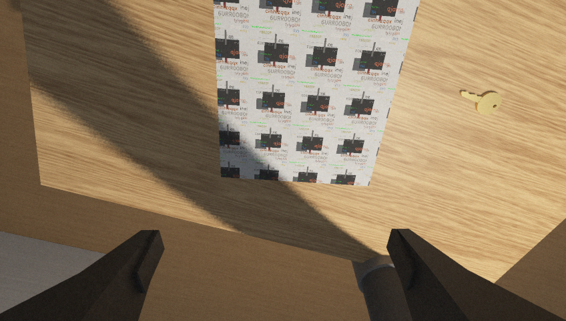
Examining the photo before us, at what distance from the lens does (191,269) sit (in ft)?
5.660

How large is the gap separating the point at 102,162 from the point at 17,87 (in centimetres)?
122.0

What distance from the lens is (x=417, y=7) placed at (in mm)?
283

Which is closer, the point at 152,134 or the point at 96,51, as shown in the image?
the point at 96,51

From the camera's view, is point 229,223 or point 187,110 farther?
point 229,223

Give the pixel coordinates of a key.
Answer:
(484,101)

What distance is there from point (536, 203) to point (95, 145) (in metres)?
0.632

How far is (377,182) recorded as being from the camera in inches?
15.37

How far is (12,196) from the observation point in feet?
4.731

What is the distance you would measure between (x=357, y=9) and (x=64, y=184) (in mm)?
445

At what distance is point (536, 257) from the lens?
168.3cm

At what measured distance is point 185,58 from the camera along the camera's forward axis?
1.009 feet

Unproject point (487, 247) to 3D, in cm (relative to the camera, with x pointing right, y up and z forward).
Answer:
(33.9, -14.4, 45.6)

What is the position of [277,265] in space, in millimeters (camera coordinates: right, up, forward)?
(-35, -653, 1710)

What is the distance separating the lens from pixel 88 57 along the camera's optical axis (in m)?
0.307

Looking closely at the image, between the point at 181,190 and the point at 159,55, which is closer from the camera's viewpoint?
the point at 159,55

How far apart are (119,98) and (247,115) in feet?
0.504

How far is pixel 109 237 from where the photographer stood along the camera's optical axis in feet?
5.209
